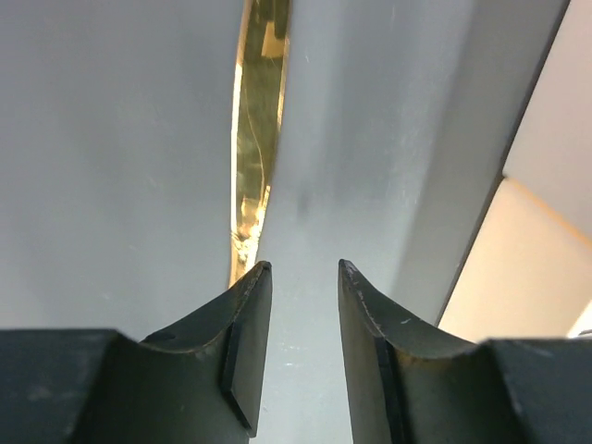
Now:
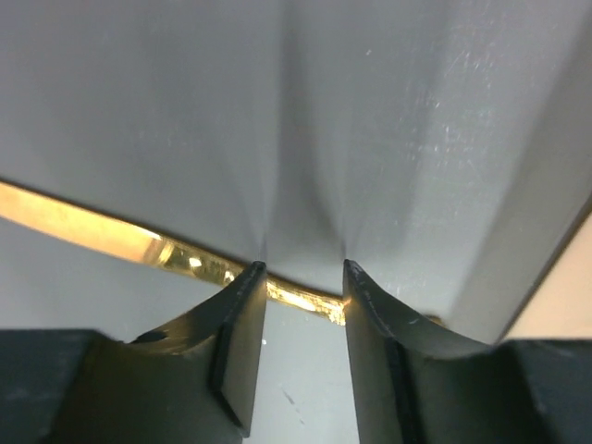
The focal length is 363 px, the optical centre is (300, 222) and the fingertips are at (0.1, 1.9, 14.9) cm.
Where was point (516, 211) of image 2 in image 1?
[437, 193]
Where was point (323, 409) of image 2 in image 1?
[282, 395]
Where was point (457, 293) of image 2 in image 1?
[396, 271]
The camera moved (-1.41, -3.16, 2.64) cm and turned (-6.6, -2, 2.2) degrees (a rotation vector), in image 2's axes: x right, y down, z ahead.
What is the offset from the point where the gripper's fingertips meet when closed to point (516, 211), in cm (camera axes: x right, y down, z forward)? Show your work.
Match in image 1: (437, 193)
Lens distortion: small
With the camera's turn undone = (437, 193) rotated by (6.6, 2, -2.2) degrees = (452, 144)
Disparity in y = 144 − 211 = -67 px
Pixels from centre = 144 − 222 = -78 px
Depth = (focal length × move down − pixels from centre × move ahead) / disparity = (363 × (-3.16) − (-78) × 2.64) / (-67) = (-1147.08 − (-205.92)) / (-67) = -941.16 / (-67) = 14.0 cm
Right of the camera = (x − centre x) × depth / focal length = (516 − 300) × 14.0 / 363 = 8.3 cm
Down from the camera = (y − centre y) × depth / focal length = (211 − 222) × 14.0 / 363 = -0.4 cm
Offset = (right, down, depth) − fingertips = (8.3, -0.4, 14.0) − (0.1, 1.9, 14.9) = (8.2, -2.3, -0.9) cm
If I closed now, would that point be between the fingertips? no
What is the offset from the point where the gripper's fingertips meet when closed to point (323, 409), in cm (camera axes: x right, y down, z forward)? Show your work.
Match in image 1: (282, 395)
Lens distortion: small
With the camera's turn undone = (282, 395) rotated by (6.6, 2, -2.2) degrees = (301, 346)
Disparity in y = 346 − 409 = -63 px
Pixels from centre = 346 − 222 = 124 px
Depth = (focal length × move down − pixels from centre × move ahead) / disparity = (363 × (-3.16) − 124 × 2.64) / (-63) = (-1147.08 − 327.36) / (-63) = -1474.44 / (-63) = 23.4 cm
Right of the camera = (x − centre x) × depth / focal length = (323 − 300) × 23.4 / 363 = 1.5 cm
Down from the camera = (y − centre y) × depth / focal length = (409 − 222) × 23.4 / 363 = 12.1 cm
Offset = (right, down, depth) − fingertips = (1.5, 12.1, 23.4) − (0.1, 1.9, 14.9) = (1.4, 10.2, 8.5) cm
If I closed now, would that point be between the fingertips? no
